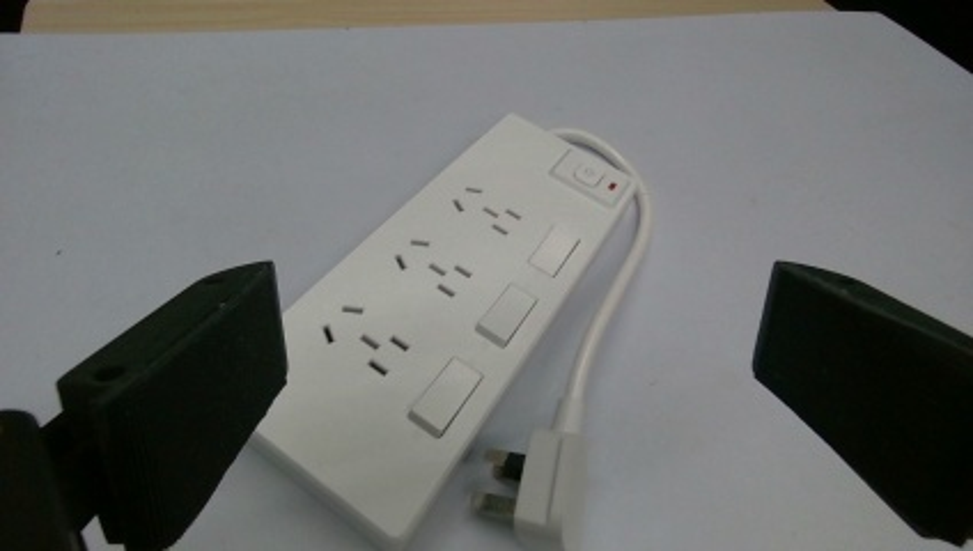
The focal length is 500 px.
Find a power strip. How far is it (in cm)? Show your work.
Location: (414, 331)
Opposite edges: (344, 257), (517, 370)
Size in pixels = √((517 - 344)² + (370 - 257)²) = 207 px
Real size ≈ 8.5 cm
Distance from the camera = focal length · real size / size in pixels = 500 · 8.5 / 207 = 20.5 cm
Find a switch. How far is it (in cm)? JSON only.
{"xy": [506, 315], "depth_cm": 20.4}
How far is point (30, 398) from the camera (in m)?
0.18
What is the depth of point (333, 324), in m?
0.19
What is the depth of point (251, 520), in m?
0.17
